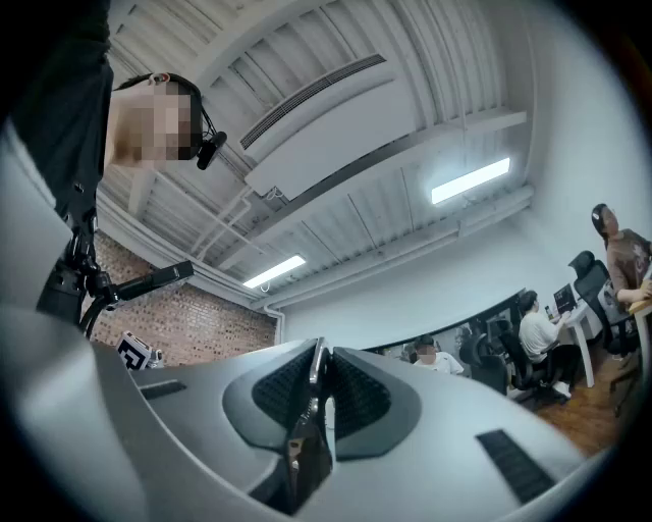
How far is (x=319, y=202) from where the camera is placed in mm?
1455

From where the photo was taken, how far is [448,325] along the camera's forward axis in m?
1.692

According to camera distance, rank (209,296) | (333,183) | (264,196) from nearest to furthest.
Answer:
(333,183) < (264,196) < (209,296)

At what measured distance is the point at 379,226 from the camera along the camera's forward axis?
2.194 meters

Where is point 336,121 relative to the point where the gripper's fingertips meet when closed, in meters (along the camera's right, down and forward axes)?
(0.077, -1.061, 0.805)

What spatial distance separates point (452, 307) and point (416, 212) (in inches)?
57.48

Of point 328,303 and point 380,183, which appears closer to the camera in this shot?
point 380,183

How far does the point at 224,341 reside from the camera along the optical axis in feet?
6.730

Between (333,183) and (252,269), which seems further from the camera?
(252,269)

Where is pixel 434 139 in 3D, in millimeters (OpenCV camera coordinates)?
(958, -1067, 997)

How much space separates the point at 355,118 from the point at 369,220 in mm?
1345

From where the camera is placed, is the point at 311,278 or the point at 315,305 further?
the point at 315,305

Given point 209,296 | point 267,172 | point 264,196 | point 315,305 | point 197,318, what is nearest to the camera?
point 267,172

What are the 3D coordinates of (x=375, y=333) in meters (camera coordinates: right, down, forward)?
(0.735, 1.148, 2.147)

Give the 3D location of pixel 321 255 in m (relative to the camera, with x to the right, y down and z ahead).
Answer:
(-0.097, -0.054, 2.595)

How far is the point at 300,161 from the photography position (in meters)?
1.123

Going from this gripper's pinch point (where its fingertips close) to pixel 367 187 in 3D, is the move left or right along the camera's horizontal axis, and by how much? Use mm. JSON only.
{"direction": "right", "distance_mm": 477}

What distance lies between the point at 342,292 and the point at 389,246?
119.0cm

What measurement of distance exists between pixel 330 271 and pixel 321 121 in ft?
6.153

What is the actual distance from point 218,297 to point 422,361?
9.810 feet

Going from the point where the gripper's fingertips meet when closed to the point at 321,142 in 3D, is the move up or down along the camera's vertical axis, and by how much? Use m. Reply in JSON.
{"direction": "up", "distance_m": 0.953}

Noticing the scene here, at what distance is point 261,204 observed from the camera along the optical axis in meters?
1.675

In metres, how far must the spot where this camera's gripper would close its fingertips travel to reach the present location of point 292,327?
3.198

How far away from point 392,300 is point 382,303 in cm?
16.8

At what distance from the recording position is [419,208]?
195.2cm

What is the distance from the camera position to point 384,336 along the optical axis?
206.0 cm

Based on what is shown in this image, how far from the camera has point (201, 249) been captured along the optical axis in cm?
192.9
